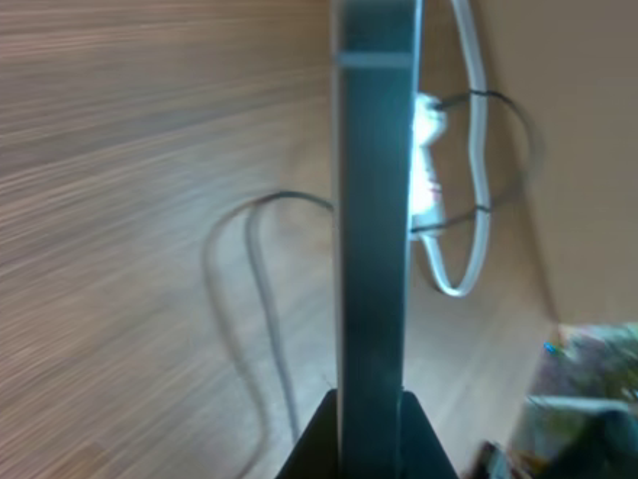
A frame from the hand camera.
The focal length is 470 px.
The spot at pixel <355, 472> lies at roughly 6.5 cm from the camera.
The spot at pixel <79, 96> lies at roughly 28.2 cm from the camera.
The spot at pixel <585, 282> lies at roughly 82.0 cm from the camera.
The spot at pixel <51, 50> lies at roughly 27.5 cm from the camera.
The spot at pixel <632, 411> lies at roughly 174.1 cm from the camera.
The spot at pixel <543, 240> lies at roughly 83.7 cm from the camera.
